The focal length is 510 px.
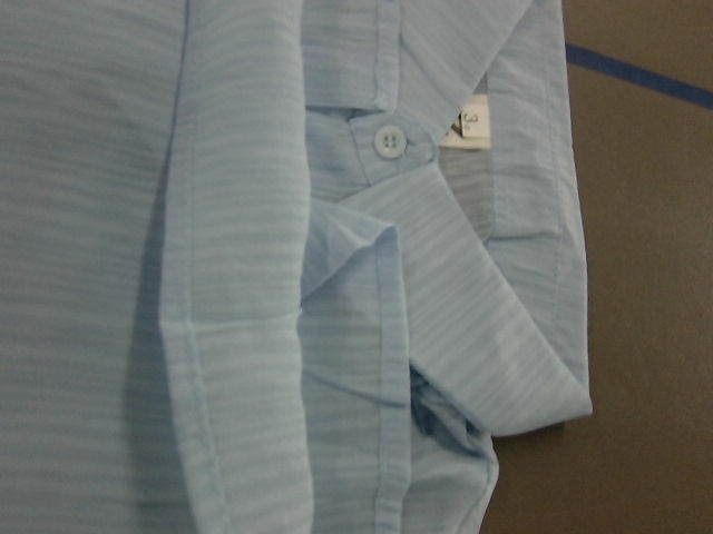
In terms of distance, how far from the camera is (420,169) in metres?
0.197

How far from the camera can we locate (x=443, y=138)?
20.3 cm

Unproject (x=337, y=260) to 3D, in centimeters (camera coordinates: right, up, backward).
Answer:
(-0.7, 0.2, -17.8)

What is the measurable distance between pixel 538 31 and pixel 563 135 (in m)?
0.049

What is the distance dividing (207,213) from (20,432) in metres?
0.081

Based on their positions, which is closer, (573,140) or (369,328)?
(369,328)

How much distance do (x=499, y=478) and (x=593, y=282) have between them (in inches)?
3.44

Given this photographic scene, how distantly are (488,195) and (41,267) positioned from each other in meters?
0.156

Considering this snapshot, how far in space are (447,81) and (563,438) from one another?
0.477ft

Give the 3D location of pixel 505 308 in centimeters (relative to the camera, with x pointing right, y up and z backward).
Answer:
(5.5, -1.6, -19.3)

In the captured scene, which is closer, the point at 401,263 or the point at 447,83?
the point at 401,263

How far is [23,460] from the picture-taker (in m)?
0.140

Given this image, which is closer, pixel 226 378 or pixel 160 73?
pixel 226 378

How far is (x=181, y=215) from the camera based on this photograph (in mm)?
164

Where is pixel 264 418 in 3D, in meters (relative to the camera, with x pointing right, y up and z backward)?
(-0.028, -0.046, -0.153)

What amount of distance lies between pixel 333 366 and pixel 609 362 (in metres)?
0.113

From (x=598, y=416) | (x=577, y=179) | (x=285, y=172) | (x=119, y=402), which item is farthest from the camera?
(x=577, y=179)

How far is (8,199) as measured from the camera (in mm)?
154

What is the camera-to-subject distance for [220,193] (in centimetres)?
16.7

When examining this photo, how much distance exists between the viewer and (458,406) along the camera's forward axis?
0.590 ft

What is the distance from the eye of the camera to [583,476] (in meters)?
0.190

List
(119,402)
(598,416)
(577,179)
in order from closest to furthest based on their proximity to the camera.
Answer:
(119,402)
(598,416)
(577,179)

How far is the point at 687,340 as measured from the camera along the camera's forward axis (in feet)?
0.713
